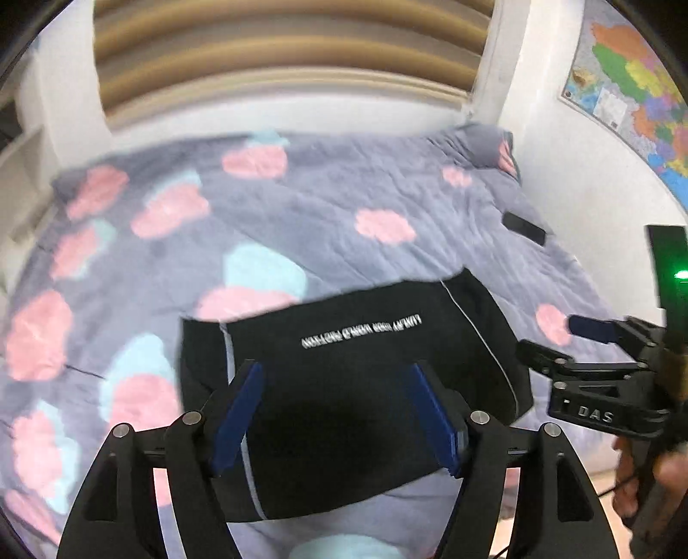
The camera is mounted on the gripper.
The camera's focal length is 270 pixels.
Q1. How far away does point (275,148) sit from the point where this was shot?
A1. 0.737 metres.

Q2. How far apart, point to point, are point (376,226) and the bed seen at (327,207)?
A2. 0.129 metres.

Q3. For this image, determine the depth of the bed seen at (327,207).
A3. 0.619 metres.

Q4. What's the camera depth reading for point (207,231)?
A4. 0.536 metres.

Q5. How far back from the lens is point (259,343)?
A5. 0.336 metres.

